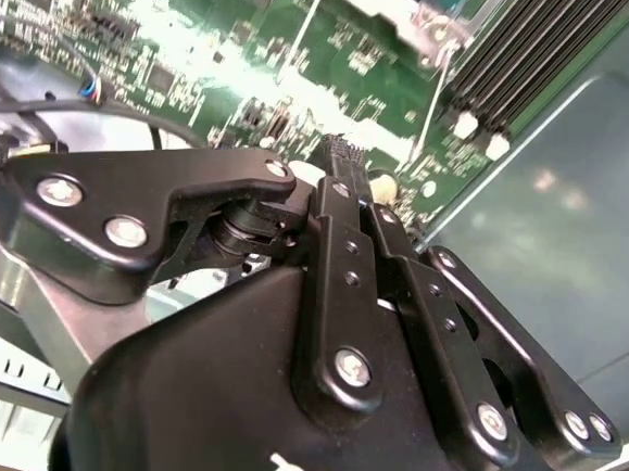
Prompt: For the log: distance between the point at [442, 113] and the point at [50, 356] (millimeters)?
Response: 180 millimeters.

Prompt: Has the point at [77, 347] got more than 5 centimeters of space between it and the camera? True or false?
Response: True.

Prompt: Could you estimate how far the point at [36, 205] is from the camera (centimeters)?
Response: 6.6 centimeters.

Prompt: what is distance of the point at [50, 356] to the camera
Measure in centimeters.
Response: 7.2 centimeters.

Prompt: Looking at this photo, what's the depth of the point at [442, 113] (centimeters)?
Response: 19.8 centimeters.

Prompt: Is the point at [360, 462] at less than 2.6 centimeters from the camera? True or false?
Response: False.

